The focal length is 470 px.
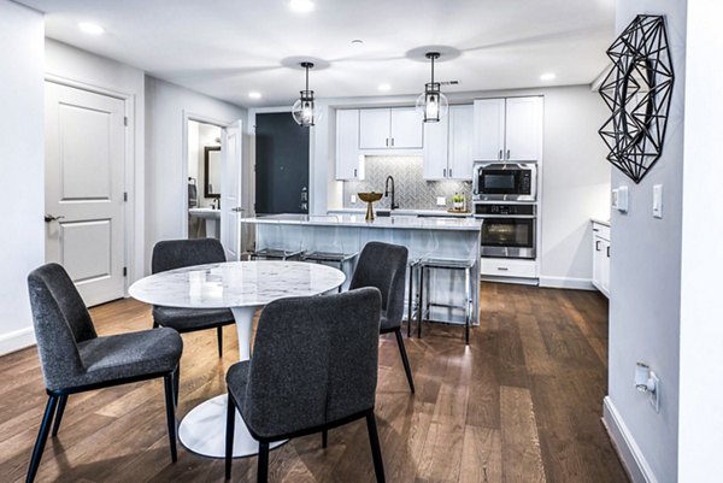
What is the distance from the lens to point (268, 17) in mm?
3566

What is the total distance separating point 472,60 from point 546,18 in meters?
1.13

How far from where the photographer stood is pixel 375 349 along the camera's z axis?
1.57 m

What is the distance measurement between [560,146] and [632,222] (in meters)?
4.17

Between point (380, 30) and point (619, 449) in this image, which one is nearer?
point (619, 449)

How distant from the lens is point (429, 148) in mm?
6320

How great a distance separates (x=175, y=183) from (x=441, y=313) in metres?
3.60

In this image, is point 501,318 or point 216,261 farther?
point 501,318

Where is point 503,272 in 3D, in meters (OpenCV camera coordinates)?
(1.77, 0.39, 5.91)

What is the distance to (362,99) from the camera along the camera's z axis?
6387 mm

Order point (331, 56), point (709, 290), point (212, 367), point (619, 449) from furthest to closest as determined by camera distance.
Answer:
point (331, 56)
point (212, 367)
point (619, 449)
point (709, 290)

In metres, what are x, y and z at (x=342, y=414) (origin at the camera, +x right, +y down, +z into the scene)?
(-0.06, 0.56, 1.54)

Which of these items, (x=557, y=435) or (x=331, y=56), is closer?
(x=557, y=435)

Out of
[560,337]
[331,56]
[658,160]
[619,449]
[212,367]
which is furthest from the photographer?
[331,56]

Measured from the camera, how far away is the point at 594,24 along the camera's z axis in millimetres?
3668

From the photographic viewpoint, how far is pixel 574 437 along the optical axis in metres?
2.20

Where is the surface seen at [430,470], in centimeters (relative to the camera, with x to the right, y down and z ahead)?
(28, 94, 193)

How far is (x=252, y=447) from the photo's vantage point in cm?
207

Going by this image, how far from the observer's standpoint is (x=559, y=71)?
16.5 ft

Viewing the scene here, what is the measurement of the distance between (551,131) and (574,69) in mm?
947

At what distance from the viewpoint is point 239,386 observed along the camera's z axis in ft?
5.54

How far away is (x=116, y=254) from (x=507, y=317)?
3966 mm

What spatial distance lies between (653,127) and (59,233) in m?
4.59
